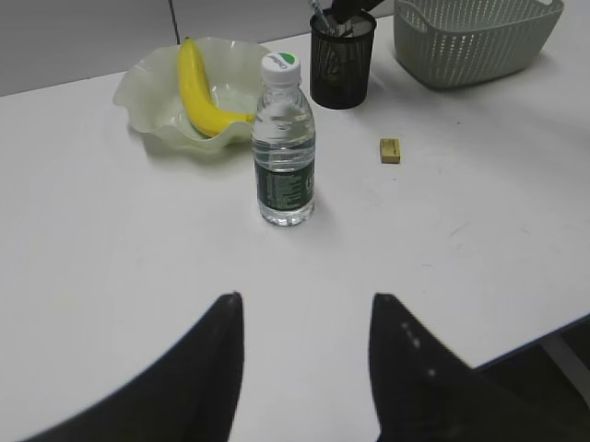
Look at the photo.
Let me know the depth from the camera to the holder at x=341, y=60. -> 54.8cm
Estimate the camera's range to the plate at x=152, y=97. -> 58.2cm
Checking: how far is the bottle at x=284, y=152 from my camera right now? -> 38.3cm
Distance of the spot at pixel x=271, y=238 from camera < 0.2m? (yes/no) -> no
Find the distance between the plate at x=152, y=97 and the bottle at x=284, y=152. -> 28.0cm
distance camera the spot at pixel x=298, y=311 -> 39.2cm
